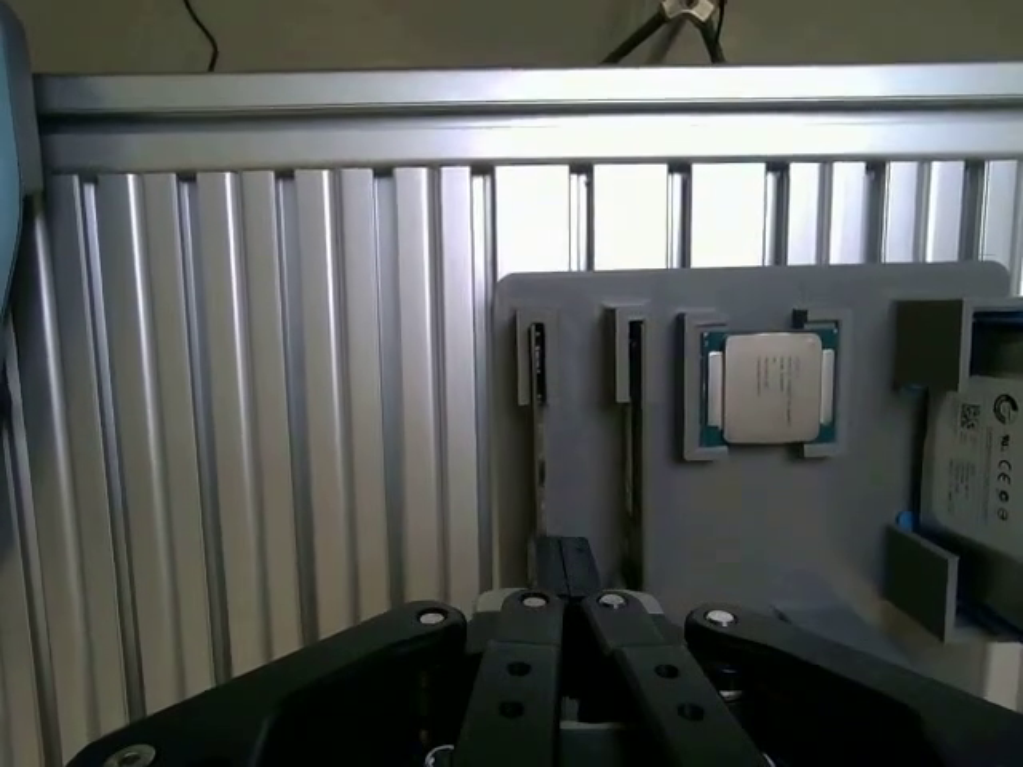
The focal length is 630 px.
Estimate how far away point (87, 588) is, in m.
0.28
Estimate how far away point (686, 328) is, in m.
0.24
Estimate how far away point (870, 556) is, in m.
0.26
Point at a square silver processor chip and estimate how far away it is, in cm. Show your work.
Location: (772, 368)
Opposite edges: (772, 333), (772, 443)
Size in pixels = 443 - 333 = 110 px
True size ~ 4.3 cm
Distance from the camera = focal length * true size / size in pixels = 630 * 4.3 / 110 = 24.6 cm
